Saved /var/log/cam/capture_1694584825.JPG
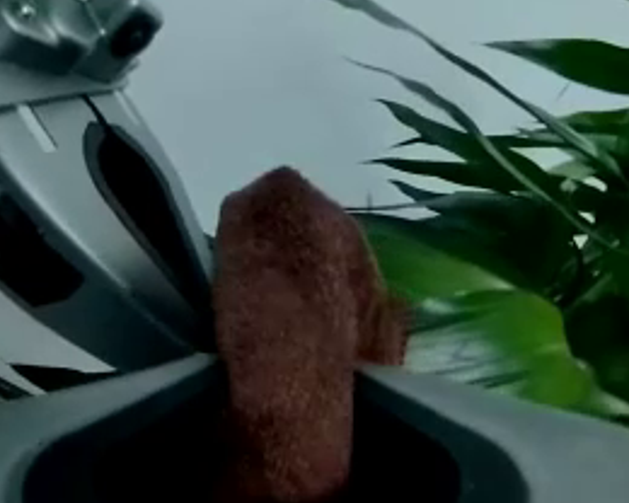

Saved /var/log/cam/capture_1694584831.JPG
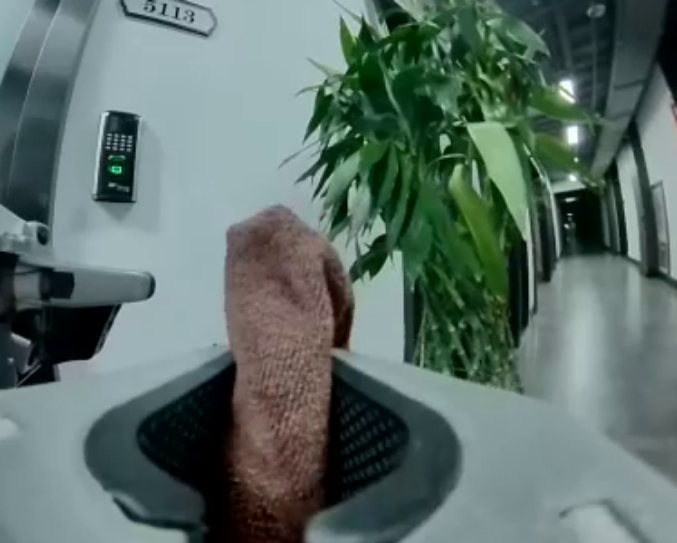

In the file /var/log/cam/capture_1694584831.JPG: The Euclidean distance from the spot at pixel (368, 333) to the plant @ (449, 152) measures 72.2 centimeters.
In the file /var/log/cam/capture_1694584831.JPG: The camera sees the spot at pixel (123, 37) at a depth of 34.8 centimeters.
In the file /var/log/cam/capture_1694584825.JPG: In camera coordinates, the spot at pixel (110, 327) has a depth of 8.5 centimeters.
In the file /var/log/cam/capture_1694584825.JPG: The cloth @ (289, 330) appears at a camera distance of 9.1 centimeters.
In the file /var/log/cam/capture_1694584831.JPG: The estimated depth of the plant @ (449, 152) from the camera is 40.9 centimeters.
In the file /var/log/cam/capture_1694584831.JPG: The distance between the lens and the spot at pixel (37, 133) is 25.6 centimeters.
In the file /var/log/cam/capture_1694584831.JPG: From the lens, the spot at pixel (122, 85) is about 37.2 centimeters away.
